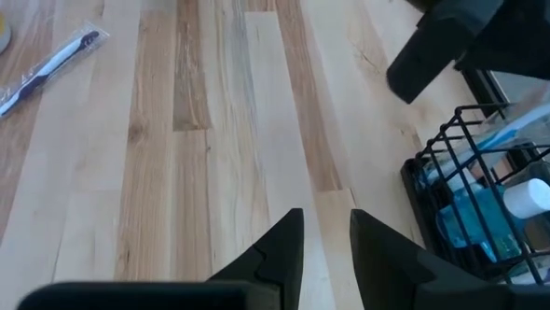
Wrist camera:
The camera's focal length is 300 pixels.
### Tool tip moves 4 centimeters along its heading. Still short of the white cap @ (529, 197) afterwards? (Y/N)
Y

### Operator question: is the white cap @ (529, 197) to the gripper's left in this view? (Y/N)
N

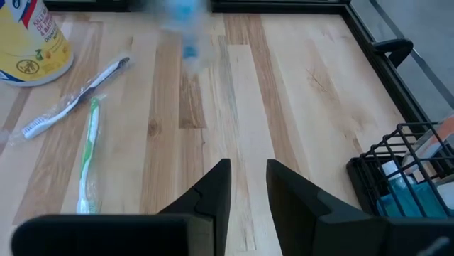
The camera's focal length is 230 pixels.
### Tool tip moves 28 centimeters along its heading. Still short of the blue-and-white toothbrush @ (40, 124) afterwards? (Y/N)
N

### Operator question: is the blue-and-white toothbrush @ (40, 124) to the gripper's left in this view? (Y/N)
Y

